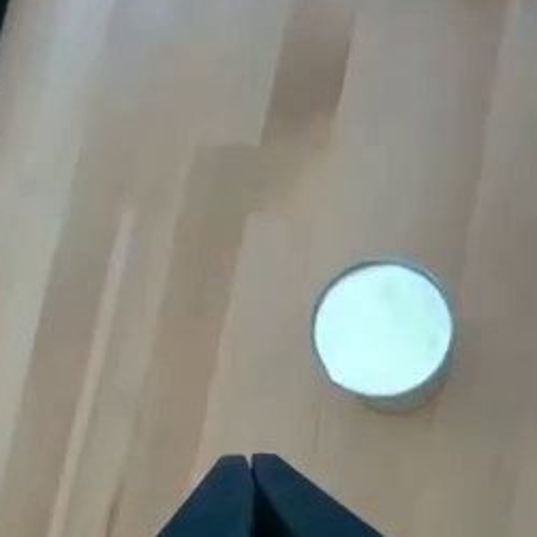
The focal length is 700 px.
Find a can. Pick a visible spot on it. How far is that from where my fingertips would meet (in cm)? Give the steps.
Where the fingertips would meet: pixel (243, 487), depth ~ 11.0 cm
Can: pixel (379, 315), depth ~ 33.2 cm
Ahead = object depth - fingertip depth = 33.2 - 11.0 = 22.2 cm
Right of the fingertips ~ 8.6 cm
Down from the fingertips ~ -4.3 cm
Distance = sqrt(ahead**2 + right**2 + down**2) = sqrt(22.2**2 + 8.6**2 + (-4.3)**2) = 24.2 cm
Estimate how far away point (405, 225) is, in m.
0.428
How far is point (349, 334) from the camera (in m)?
0.336
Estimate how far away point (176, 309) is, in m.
0.473
